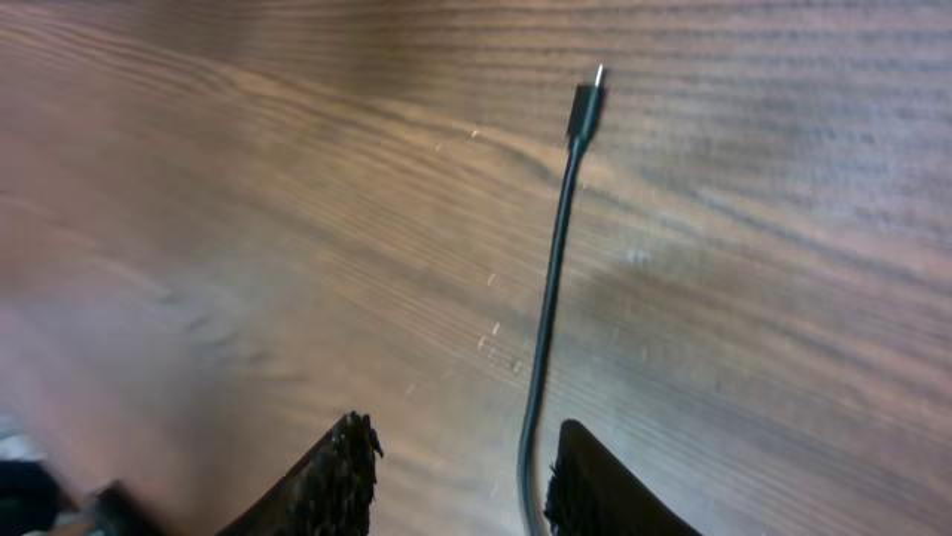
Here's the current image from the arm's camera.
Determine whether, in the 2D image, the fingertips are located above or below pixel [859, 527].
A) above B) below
A
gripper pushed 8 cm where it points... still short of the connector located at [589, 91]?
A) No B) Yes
B
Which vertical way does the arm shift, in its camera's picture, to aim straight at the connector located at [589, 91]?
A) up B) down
A
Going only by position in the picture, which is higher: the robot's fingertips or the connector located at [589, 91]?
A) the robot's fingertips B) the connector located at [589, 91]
B
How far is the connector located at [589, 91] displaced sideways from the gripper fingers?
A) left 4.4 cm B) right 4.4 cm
B
